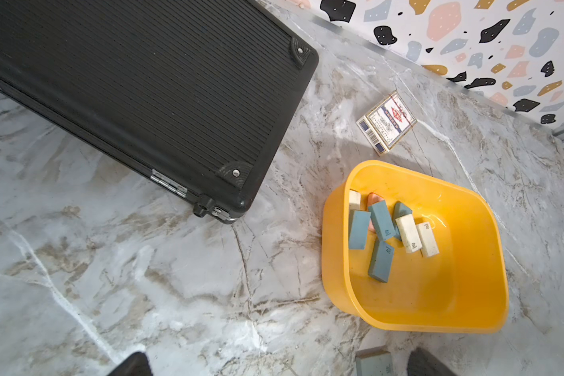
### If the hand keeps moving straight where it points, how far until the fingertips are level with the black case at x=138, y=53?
Approx. 0.19 m.

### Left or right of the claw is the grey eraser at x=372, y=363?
Right.

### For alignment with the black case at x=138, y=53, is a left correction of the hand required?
Yes.

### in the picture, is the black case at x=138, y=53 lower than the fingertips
No.

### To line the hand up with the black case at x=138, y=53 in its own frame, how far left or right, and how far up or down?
Left: 0.12 m, up: 0.10 m.

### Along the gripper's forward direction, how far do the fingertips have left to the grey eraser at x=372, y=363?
Approx. 0.13 m.

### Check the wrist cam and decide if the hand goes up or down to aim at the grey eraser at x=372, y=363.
Down.

